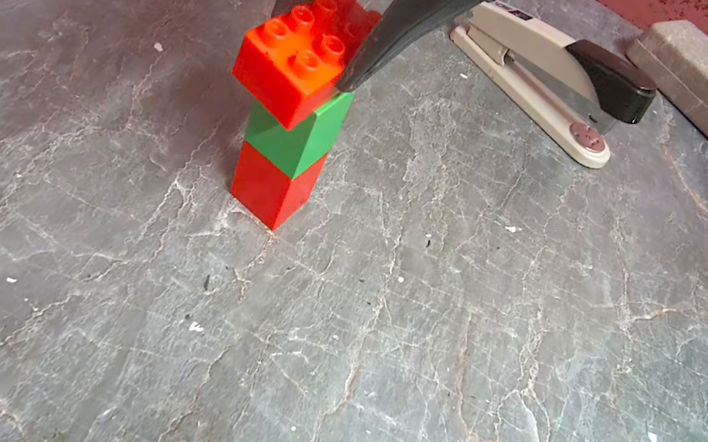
Prompt: how far away is the surface at (242, 314) from the camera in this shot
Give it in centimeters. Leave out the unit.
Response: 23.1

Prompt: Of the surface at (605, 156) and the surface at (63, 105), which is a longer way from the camera?
Response: surface at (605, 156)

Prompt: The surface at (644, 421) vs the surface at (682, 251): is the first one farther from the camera?
Response: No

Prompt: How far away does the surface at (622, 77) sit from the point where this was shot? Give it in centimeters. Leave out the unit.
Response: 37.3

Prompt: How far into the scene is the surface at (412, 93), counting from the camera? Give it in centimeters. Leave out the unit.
Response: 38.0

